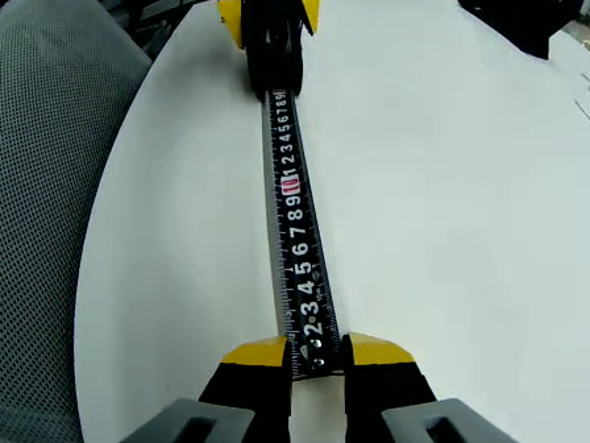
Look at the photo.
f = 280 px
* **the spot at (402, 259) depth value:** 14.6 cm
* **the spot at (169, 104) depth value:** 23.5 cm
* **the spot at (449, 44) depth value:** 27.1 cm
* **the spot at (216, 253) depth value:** 15.7 cm
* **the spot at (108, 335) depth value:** 13.5 cm
